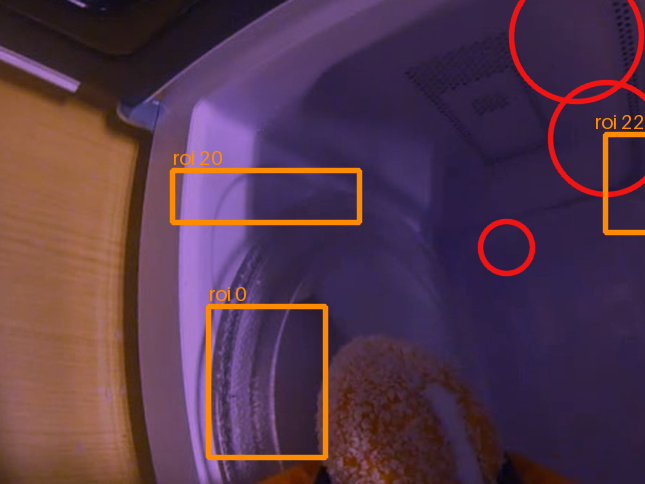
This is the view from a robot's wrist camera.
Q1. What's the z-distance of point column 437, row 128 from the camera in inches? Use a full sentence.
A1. The estimated depth of point column 437, row 128 from the camera is 8.9 inches.

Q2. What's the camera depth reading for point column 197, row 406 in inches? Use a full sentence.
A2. The distance between the lens and point column 197, row 406 is 5.2 inches.

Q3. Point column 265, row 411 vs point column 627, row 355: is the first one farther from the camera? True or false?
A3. false

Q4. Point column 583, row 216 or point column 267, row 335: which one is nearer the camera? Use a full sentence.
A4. Comparing point column 583, row 216 and point column 267, row 335, the smaller distance from the camera belongs to point column 267, row 335.

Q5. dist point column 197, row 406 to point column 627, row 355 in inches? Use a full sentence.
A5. The distance separating point column 197, row 406 and point column 627, row 355 is roughly 14.6 inches.

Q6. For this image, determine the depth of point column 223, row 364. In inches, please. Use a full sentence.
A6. The picture puts point column 223, row 364 at a depth of 5.7 inches.

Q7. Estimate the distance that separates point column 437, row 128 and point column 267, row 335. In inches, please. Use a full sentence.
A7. Point column 437, row 128 and point column 267, row 335 are 5.8 inches apart.

